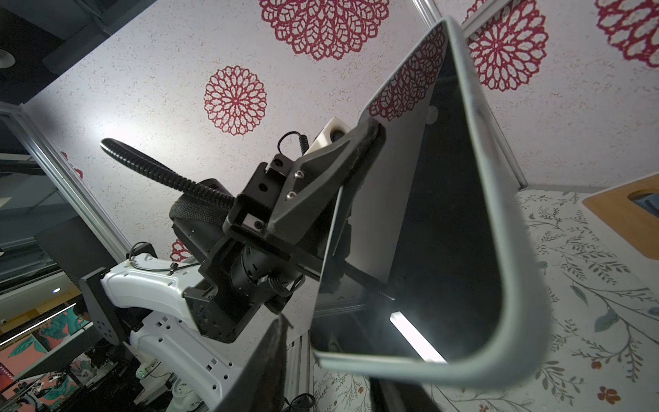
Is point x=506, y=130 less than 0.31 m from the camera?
Nope
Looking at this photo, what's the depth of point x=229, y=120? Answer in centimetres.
63.5 cm
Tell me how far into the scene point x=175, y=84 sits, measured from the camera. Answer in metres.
0.617 m
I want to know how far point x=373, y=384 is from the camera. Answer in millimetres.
73 mm
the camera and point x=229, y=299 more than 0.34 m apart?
Nope
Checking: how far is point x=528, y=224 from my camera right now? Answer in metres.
0.514 m
